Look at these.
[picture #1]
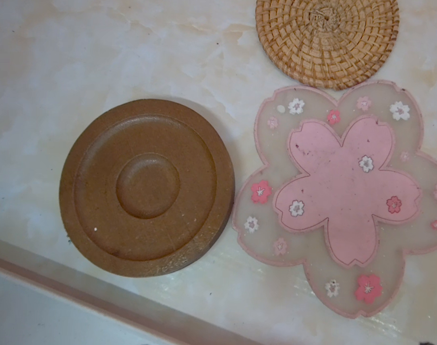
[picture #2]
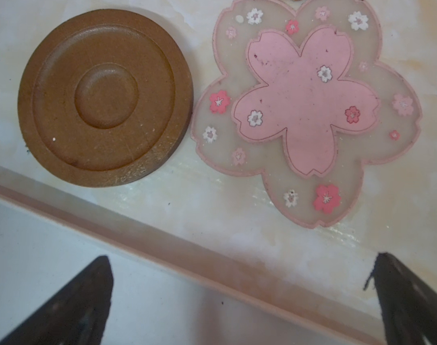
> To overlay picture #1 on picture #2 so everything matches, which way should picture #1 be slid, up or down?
Up.
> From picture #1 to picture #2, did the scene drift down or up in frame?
Up.
